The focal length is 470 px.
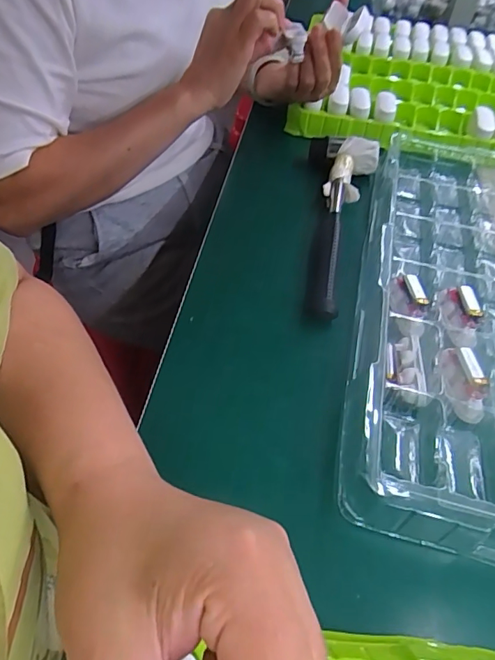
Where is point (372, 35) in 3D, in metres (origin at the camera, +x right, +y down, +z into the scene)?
(0.190, -0.448, 0.718)

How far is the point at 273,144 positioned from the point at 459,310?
1.055 feet

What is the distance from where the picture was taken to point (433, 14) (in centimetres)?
81.2

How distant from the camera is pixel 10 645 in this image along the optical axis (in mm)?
168

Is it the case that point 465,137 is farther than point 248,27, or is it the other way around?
point 465,137

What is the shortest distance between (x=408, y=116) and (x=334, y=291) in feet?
1.12

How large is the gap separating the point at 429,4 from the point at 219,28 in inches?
23.31

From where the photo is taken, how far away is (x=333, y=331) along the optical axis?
0.40m

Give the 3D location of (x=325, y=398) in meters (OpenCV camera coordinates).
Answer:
(0.060, 0.053, 0.366)

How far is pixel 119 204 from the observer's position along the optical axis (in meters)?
0.57

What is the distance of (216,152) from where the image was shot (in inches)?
25.53

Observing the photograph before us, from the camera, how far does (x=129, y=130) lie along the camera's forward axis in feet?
1.50

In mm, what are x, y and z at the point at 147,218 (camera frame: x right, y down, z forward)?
(-125, -138, 589)

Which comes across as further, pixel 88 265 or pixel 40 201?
pixel 88 265

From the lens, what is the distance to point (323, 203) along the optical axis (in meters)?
0.51

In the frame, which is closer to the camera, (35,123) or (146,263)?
(35,123)

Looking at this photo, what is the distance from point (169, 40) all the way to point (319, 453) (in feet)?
1.36

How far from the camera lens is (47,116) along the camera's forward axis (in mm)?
441

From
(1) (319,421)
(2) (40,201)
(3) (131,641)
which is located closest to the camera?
(3) (131,641)

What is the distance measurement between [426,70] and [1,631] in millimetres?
783

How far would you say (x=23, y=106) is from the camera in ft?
1.40

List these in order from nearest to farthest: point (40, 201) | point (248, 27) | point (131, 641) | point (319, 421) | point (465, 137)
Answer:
1. point (131, 641)
2. point (319, 421)
3. point (248, 27)
4. point (40, 201)
5. point (465, 137)

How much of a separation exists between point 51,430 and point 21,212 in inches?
13.20
